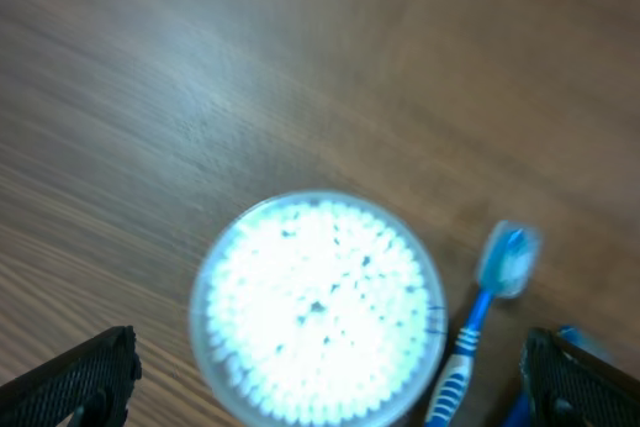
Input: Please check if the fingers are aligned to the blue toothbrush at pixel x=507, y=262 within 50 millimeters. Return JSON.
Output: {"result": false}
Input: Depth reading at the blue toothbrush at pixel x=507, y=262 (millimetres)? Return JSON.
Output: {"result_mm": 191}
